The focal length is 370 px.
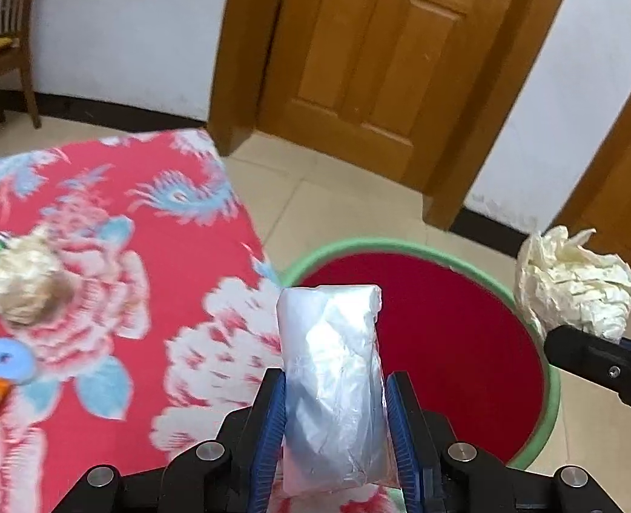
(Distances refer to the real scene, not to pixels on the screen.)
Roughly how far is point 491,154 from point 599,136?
16.22 inches

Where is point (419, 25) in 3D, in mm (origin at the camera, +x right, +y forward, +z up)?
(354, 1116, 836)

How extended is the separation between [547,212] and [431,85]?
2.106ft

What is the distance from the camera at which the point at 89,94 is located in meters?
1.33

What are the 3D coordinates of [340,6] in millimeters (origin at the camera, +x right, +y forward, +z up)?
(73, 1161, 930)

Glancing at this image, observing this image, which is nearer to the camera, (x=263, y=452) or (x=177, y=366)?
(x=263, y=452)

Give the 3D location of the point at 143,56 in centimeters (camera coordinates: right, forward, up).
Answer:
(-67.0, 118.8, 78.1)

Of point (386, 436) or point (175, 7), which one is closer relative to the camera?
point (386, 436)

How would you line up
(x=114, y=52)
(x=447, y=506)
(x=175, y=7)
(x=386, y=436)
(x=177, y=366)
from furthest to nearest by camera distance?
1. (x=114, y=52)
2. (x=175, y=7)
3. (x=177, y=366)
4. (x=386, y=436)
5. (x=447, y=506)

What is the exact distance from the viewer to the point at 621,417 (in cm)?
88.6

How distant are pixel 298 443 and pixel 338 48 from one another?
144.6 cm

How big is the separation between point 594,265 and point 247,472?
168 mm

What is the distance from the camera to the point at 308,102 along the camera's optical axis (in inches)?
56.56

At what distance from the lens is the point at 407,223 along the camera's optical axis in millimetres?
1336

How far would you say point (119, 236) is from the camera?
0.26 metres

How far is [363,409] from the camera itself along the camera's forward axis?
10.3 centimetres

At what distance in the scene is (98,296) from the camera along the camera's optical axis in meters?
0.21

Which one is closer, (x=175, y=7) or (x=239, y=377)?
(x=239, y=377)

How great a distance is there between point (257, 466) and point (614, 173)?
1712 mm

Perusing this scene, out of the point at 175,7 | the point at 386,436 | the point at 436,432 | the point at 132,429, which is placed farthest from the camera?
the point at 175,7

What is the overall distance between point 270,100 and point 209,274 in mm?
1394

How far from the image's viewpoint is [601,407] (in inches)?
35.75

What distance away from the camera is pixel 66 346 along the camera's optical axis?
18.3 cm
